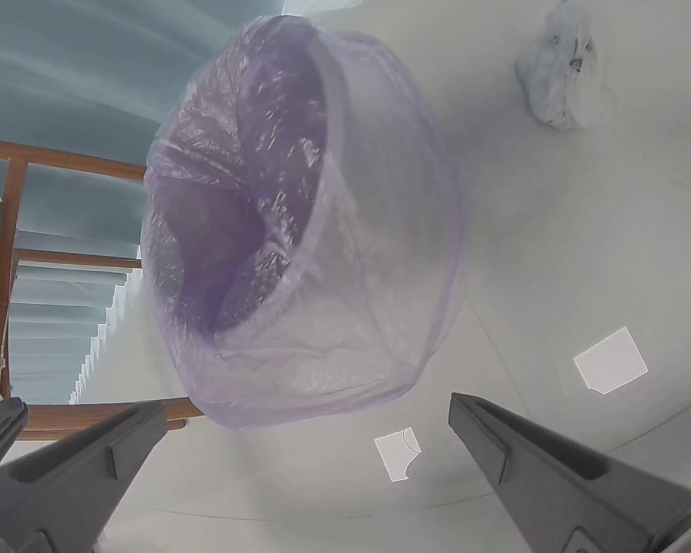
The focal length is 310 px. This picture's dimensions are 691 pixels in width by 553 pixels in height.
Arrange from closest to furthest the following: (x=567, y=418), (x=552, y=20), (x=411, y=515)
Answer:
(x=552, y=20) → (x=567, y=418) → (x=411, y=515)

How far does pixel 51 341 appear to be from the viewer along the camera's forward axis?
3.140 feet

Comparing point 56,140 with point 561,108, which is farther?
point 56,140

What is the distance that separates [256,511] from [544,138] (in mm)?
731

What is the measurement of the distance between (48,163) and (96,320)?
2.948ft

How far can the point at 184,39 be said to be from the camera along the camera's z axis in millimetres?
425

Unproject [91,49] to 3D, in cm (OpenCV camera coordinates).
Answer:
(-42.9, -38.8, 34.2)

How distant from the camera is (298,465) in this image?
0.446m

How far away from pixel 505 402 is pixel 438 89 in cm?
36.6

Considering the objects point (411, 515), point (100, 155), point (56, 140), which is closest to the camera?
point (411, 515)

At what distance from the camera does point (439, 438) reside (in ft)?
1.091

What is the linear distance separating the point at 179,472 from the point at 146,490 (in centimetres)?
36.5

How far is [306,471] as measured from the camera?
0.436m

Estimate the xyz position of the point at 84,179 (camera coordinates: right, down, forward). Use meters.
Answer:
(-0.574, -0.210, 0.524)

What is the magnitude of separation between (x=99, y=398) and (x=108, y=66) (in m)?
1.415

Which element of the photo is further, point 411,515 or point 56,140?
point 56,140

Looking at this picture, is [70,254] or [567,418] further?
[70,254]

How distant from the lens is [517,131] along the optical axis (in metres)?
0.295

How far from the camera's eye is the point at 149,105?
47.2 centimetres

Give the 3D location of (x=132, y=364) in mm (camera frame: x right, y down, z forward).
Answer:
(-685, 300, 857)

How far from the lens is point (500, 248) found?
1.011 ft

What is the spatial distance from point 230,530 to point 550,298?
74.1 cm

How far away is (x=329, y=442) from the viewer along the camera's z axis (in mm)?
416
